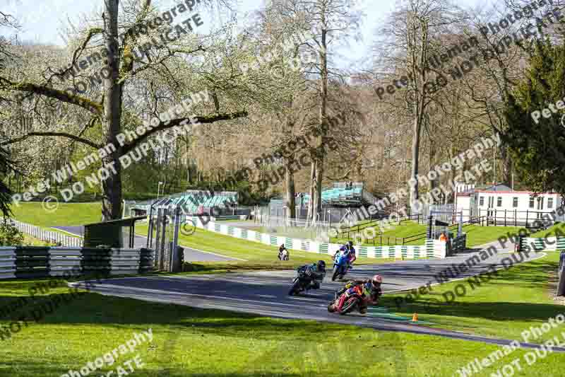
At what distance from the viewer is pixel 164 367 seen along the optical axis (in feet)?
30.0

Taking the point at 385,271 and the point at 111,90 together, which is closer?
the point at 111,90

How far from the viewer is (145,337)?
37.4ft

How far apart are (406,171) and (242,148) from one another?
21.2 m

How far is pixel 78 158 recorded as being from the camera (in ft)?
161

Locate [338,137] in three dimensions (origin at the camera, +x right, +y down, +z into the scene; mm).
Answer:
(4179, -3784, 47562)

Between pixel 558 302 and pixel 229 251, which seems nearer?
pixel 558 302

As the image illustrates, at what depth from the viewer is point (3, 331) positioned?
11.3 meters

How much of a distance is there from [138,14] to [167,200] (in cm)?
4899

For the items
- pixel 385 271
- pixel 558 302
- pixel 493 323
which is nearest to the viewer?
pixel 493 323

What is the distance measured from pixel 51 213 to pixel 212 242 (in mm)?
27187

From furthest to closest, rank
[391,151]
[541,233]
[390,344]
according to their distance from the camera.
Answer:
[391,151], [541,233], [390,344]

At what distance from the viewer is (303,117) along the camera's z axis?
4778 centimetres

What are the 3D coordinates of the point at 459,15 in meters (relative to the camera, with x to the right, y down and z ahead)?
(12.73, -12.45, 46.00)

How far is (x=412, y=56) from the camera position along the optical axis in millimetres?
48000

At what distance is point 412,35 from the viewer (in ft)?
155

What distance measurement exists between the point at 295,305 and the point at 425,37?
34.1 m

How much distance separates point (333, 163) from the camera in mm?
49094

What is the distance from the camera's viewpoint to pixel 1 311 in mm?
13492

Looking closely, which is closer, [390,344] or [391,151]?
[390,344]

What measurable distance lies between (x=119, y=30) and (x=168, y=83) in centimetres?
283

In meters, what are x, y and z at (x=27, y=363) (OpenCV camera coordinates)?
(-3.51, 2.41, 8.78)

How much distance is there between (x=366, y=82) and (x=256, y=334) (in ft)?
133
